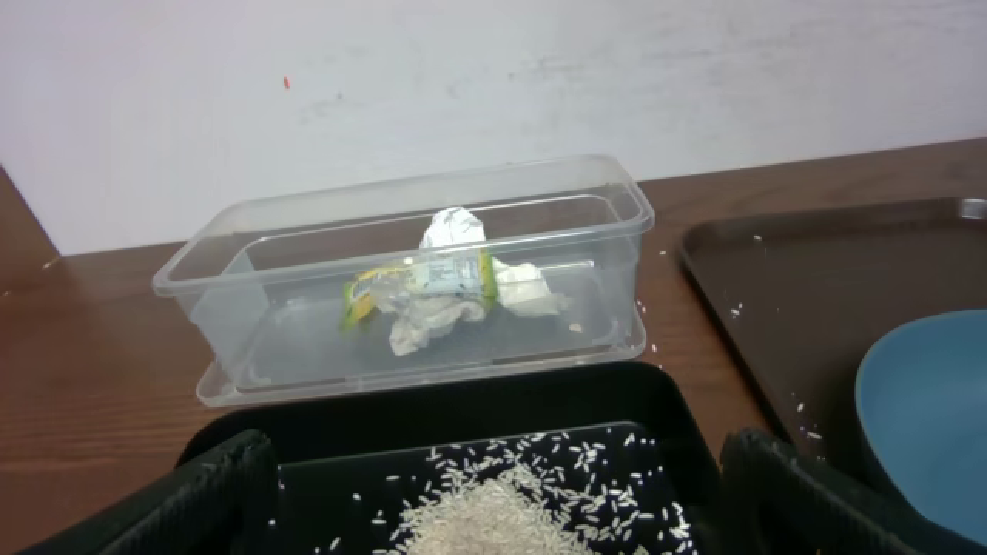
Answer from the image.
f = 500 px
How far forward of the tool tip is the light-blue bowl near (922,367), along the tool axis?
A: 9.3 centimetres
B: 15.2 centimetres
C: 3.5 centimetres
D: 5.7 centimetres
B: 15.2 centimetres
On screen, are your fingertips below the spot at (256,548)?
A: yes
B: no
B: no
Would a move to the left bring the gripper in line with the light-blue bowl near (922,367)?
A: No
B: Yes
A: No
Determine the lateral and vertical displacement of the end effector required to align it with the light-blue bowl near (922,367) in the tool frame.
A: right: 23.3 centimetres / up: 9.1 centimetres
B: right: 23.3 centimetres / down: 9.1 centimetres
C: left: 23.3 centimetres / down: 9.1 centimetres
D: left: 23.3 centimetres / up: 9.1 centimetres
B: right: 23.3 centimetres / down: 9.1 centimetres
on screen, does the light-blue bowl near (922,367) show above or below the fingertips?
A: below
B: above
B: above
